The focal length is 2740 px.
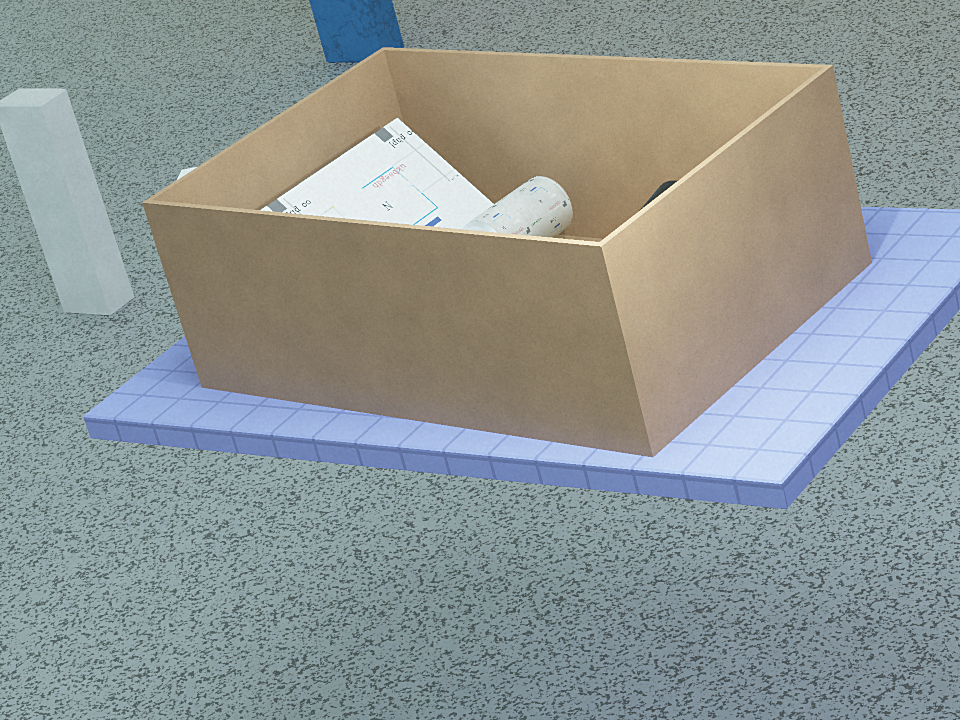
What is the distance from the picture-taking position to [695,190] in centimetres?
255.6

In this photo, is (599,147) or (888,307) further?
(599,147)

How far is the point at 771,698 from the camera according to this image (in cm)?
326.2

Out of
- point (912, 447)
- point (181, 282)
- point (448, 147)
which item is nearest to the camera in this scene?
point (181, 282)

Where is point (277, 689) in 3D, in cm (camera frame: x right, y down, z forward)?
(-26.2, 42.7, 355.3)

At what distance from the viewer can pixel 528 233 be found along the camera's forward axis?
9.513 feet

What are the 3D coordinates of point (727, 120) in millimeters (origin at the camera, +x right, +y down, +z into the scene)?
(255, -246, 2822)

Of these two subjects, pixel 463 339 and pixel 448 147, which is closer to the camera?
pixel 463 339

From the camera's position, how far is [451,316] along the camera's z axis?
8.616ft

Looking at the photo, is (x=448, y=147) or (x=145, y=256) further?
(x=145, y=256)

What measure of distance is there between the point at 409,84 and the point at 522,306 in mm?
602

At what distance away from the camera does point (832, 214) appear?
2739mm

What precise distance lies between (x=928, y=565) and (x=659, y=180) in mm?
779

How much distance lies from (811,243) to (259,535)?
1435 millimetres

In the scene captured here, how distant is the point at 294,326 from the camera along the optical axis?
2782 millimetres

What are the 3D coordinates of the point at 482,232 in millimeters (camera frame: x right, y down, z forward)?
(2, -118, 2549)

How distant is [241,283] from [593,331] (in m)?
0.453

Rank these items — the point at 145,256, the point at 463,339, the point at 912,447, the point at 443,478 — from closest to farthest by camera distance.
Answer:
the point at 463,339 < the point at 912,447 < the point at 443,478 < the point at 145,256

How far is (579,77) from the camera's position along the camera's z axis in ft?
9.583

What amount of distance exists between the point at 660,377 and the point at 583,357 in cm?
7.4

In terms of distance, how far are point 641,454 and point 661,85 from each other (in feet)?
1.575

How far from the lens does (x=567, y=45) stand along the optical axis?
215.97 inches

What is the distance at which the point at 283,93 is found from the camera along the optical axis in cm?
564.4
